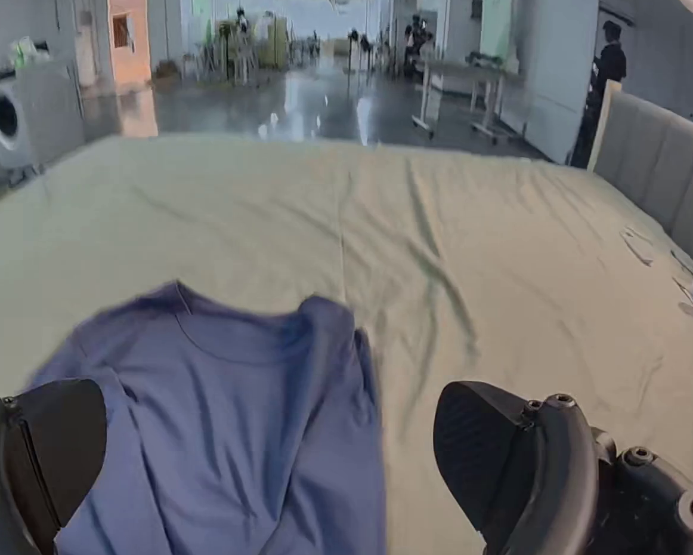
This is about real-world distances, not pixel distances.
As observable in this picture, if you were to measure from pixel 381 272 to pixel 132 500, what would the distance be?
0.445m

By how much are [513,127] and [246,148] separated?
150.31 inches

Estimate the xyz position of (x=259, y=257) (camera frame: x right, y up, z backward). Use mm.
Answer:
(-139, 31, -531)

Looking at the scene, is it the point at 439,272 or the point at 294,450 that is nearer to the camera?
the point at 294,450

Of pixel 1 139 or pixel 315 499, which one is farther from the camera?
pixel 1 139

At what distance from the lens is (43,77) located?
4.512ft

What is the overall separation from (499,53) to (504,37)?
8.31 inches

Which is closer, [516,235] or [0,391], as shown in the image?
[0,391]

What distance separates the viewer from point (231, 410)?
32.2 centimetres

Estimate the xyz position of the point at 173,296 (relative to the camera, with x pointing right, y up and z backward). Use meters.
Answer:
(-0.223, -0.030, -0.404)

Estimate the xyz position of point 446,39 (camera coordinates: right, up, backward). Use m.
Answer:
(1.916, 3.844, -4.677)

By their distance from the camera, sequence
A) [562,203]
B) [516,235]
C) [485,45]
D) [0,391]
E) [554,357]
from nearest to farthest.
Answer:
[0,391], [554,357], [516,235], [562,203], [485,45]

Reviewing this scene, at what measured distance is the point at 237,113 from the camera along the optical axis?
3326 mm

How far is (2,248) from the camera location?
43.5 cm

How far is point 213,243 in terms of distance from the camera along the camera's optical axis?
54.7 cm

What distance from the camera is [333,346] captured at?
40.3cm

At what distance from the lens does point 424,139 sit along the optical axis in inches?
116.49

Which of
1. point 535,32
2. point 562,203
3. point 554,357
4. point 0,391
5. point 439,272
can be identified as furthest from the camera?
point 535,32

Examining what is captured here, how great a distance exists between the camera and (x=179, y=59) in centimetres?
501.4

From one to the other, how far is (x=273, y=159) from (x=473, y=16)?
578.6 centimetres

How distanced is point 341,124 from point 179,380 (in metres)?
3.268

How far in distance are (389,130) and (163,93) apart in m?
3.746

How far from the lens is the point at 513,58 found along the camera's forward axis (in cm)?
303.1
